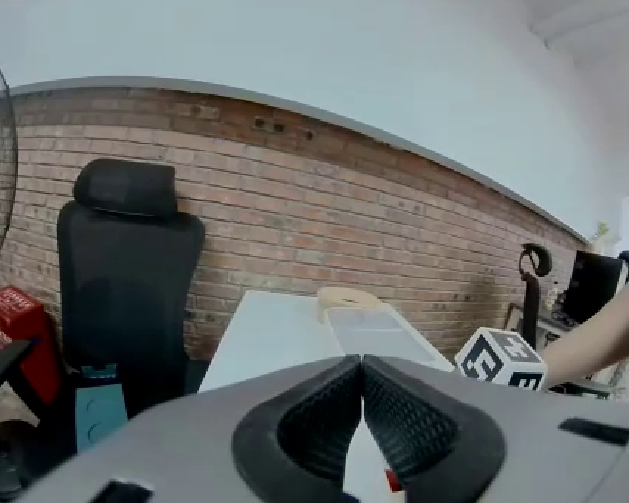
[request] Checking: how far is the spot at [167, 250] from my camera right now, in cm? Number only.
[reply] 67.8
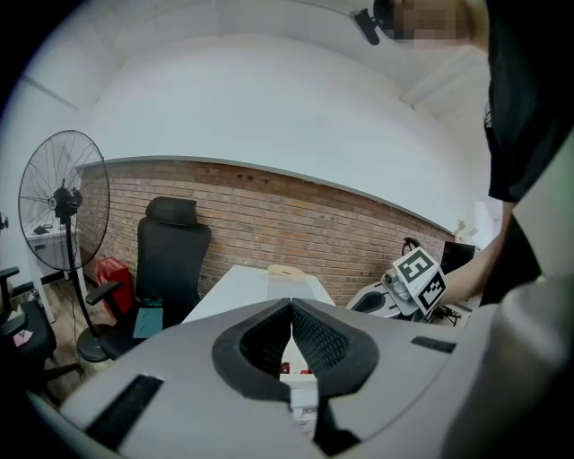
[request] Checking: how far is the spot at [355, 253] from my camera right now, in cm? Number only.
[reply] 105.4
